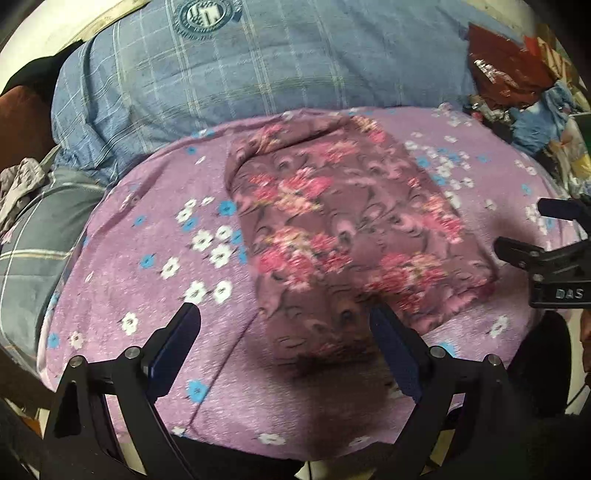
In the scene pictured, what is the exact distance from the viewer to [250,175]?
0.761 feet

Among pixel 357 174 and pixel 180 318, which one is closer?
pixel 180 318

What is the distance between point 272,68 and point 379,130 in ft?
0.934

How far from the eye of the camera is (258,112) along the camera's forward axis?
425 mm

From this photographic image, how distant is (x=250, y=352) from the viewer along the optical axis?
17.1cm

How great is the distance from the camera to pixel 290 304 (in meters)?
0.148

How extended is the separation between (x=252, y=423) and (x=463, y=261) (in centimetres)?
22.5

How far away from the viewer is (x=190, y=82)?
364mm

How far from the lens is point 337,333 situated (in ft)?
0.453

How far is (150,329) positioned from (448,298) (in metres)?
0.274

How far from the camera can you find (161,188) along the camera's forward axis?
1.093 ft

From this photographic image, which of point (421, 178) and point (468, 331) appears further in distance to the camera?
point (421, 178)

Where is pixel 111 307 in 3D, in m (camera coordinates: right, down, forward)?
(-0.215, 0.077, 0.207)

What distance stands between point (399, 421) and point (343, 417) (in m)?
0.046

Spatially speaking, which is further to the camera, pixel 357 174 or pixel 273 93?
pixel 273 93

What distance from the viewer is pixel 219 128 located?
423 mm

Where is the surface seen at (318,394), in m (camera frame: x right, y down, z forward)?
(0.023, 0.118, 0.149)

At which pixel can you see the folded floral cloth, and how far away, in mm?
(344, 229), 175 mm
